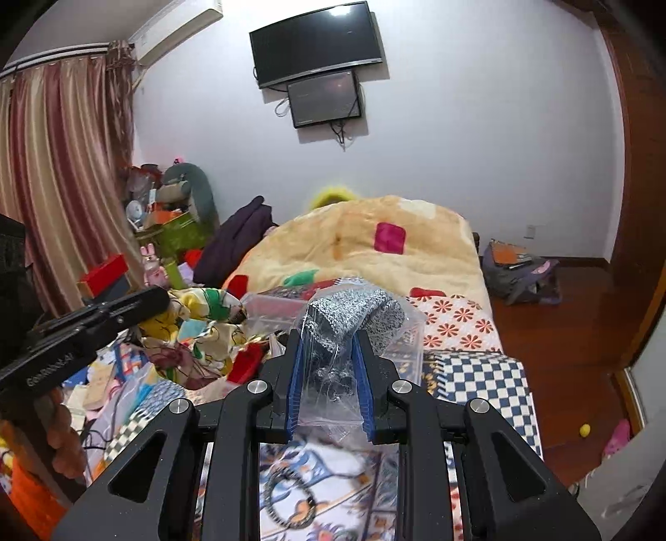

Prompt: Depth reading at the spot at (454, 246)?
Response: Estimated at 0.666 m.

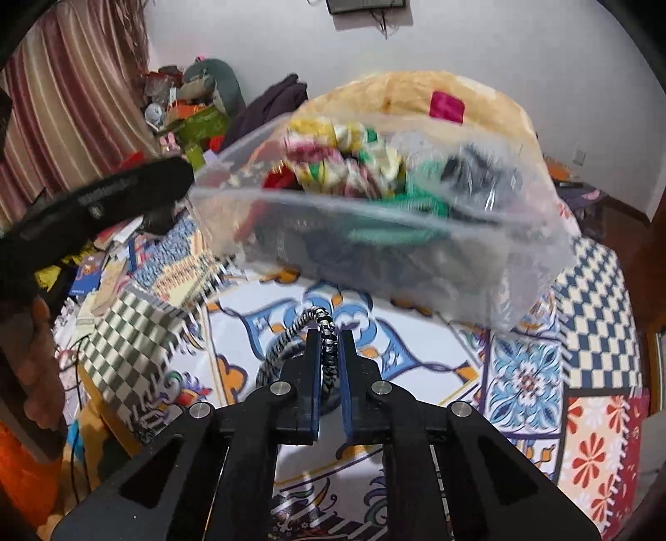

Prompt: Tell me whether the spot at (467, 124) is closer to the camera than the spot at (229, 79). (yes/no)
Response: Yes

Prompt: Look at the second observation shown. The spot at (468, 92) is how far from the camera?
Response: Close to 0.447 m.

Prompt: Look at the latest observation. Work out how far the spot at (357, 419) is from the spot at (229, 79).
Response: roughly 1.896 m

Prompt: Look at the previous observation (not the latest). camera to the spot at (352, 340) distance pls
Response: About 0.113 m from the camera.

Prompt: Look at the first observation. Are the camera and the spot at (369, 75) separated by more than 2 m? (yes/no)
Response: No

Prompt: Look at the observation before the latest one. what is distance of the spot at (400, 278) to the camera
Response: Estimated at 0.591 m.

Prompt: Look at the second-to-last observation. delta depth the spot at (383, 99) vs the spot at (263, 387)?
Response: Estimated 1.078 m.

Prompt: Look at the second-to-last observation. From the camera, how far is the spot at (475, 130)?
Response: 1.088 m or so.

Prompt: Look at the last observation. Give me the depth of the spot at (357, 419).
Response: Estimated at 0.065 m.

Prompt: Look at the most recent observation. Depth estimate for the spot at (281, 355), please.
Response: Depth: 0.146 m.

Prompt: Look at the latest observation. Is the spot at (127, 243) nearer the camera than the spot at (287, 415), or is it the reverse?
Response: The spot at (287, 415) sits closer.

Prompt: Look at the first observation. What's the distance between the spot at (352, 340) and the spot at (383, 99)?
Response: That's roughly 1.480 m.

